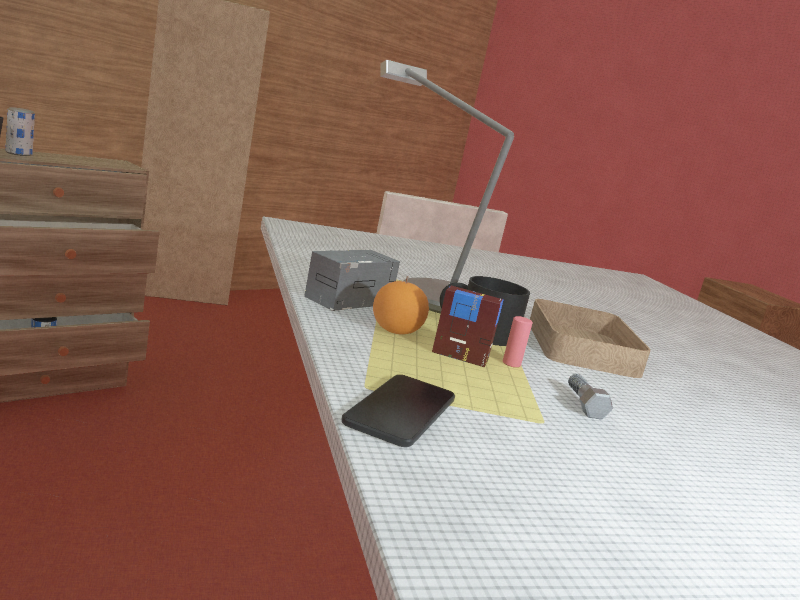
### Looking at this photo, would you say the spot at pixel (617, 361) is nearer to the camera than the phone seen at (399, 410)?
No.

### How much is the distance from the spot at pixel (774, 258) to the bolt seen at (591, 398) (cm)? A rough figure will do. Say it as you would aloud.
Two hundred seventy-six centimetres.

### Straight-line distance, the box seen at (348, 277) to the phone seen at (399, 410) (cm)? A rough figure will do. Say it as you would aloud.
Thirty-four centimetres.

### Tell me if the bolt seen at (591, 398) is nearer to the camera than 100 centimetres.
Yes.

